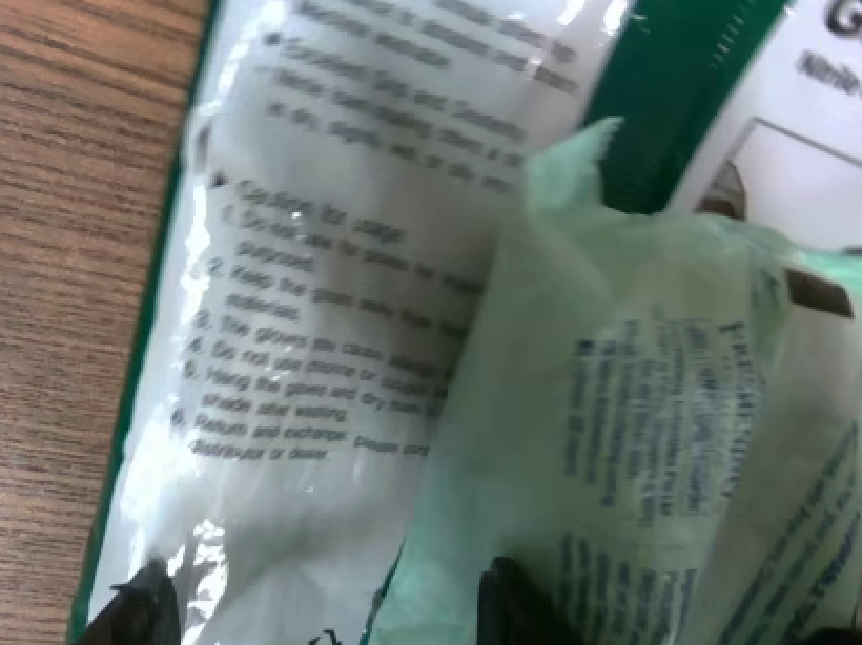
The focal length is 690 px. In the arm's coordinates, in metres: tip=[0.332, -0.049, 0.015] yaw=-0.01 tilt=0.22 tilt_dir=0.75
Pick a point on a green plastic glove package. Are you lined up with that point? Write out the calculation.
Green plastic glove package: at (671, 461)
Going straight down, the gripper lands at: (326, 532)
Gap right in the image ≈ 0.034 m
Gap up in the image ≈ 0.027 m
Image right, in the arm's axes = (cos(yaw), sin(yaw)) = (cos(-0.01), sin(-0.01)) = (1.000, -0.010)
Image up, in the arm's axes = (-sin(yaw), cos(yaw)) = (0.010, 1.000)
Move = gap right * image right + gap up * image up = 0.034 * (1.000, -0.010) + 0.027 * (0.010, 1.000) = (0.034, 0.027) m
New position = tip + move = (0.332, -0.049) + (0.034, 0.027) = (0.366, -0.022) m
Length of the move = sqrt(0.034^2 + 0.027^2) = 0.043 m
Lined up (within 0.02 m)? 0.043 >= 0.02, so no
